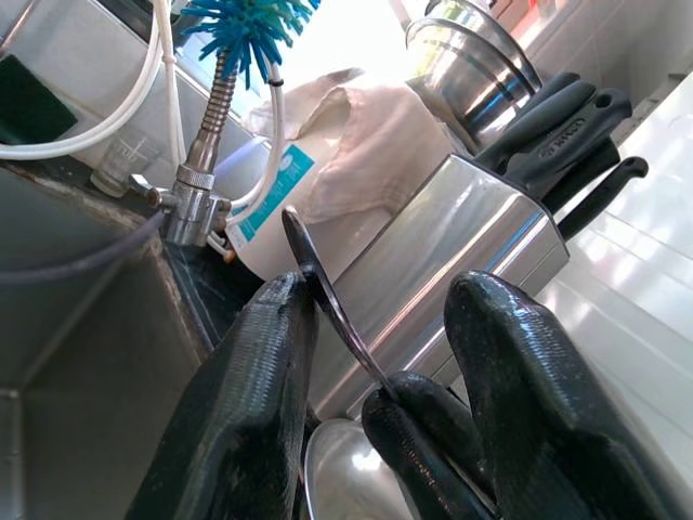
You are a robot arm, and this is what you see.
[request] How far does the camera sit from the thin metal utensil at (326, 290)?
[reply] 9.1 cm.
[request] Tell me the distance from the viewpoint to the point at (405, 126).
[reply] 40.9 cm.
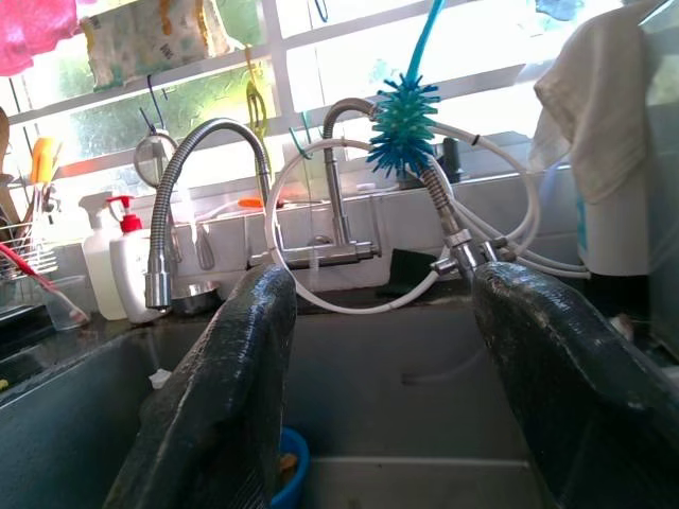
[request] How far does the camera sit from the tap at (340, 202)?
[reply] 55.0 cm.
[request] Tell me the distance from the viewpoint to the point at (608, 158).
[reply] 36.8 cm.
